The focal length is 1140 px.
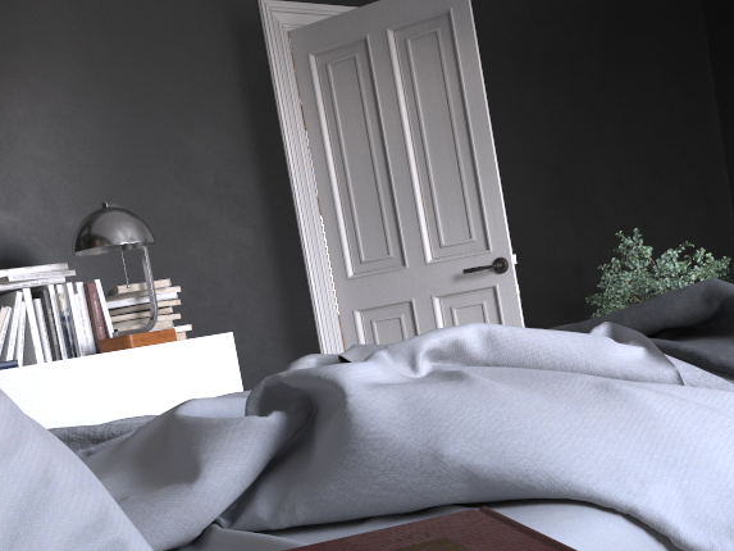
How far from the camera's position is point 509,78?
7.19 m

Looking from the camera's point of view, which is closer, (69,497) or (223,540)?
(69,497)

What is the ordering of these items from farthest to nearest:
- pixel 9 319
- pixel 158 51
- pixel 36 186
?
pixel 158 51 → pixel 36 186 → pixel 9 319

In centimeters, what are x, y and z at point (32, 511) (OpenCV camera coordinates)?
(-32, 23, 111)

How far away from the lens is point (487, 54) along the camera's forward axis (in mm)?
7092

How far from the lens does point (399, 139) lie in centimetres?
577

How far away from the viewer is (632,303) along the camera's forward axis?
23.1 feet

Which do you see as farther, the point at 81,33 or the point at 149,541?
the point at 81,33

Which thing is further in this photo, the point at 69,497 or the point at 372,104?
the point at 372,104

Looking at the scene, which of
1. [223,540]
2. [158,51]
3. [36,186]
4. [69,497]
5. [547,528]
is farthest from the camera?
[158,51]

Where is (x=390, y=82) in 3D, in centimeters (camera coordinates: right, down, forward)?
(12, -95, 578)

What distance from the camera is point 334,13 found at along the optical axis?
6.31 meters

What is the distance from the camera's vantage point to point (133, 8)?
5.55 meters

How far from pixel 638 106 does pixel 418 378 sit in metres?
6.73

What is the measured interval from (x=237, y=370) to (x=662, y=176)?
439 cm

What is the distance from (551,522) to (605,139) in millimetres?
6660

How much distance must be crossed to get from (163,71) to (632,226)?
3618mm

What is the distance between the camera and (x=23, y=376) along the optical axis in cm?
427

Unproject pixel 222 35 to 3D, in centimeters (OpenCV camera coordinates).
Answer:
(-70, -118, 585)

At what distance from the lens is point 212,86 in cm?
577

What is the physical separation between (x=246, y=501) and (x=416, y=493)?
0.27m

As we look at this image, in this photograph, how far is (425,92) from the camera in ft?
18.7

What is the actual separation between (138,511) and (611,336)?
0.82 m
